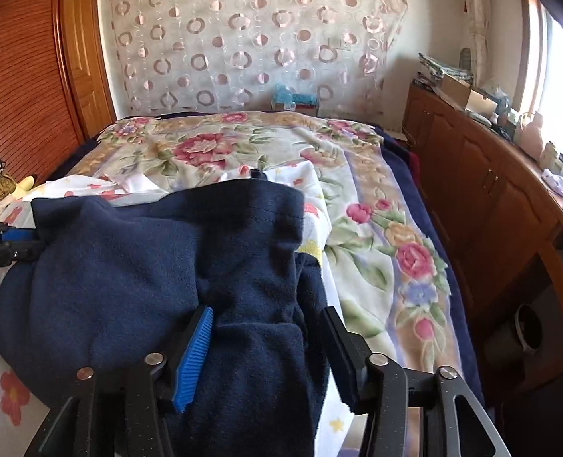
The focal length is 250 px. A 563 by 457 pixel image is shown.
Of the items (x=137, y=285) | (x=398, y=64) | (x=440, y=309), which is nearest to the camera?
(x=137, y=285)

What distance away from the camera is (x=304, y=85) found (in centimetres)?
160.2

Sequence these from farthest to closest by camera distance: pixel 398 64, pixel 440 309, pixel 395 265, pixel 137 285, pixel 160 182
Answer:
pixel 398 64 → pixel 160 182 → pixel 395 265 → pixel 440 309 → pixel 137 285

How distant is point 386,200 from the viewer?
75.9cm

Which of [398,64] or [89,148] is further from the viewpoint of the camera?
[398,64]

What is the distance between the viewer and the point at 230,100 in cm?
171.1

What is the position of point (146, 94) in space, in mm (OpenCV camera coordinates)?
(-1089, -1147, 1617)

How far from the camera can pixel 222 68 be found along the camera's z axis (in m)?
1.53

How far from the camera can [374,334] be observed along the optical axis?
437 millimetres

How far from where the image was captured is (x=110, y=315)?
0.334 feet

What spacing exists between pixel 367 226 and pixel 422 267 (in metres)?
0.19

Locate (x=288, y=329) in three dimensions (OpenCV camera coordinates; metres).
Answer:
(0.004, 0.047, 0.109)

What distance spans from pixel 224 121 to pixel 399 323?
1.16 m

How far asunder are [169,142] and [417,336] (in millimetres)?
1175

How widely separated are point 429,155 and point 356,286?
4.217ft

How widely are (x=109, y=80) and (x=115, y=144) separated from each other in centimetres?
114.2

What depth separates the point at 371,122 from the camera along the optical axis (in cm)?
172.8

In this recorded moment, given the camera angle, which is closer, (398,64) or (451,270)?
(451,270)

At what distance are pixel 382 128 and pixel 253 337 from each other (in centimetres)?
201.9

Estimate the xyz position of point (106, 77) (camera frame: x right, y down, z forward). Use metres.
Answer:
(-1.394, -1.297, 1.372)

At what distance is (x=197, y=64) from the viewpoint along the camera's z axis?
1.49m

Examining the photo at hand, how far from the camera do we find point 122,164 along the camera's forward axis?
863 millimetres

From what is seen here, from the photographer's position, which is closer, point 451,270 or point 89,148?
point 451,270
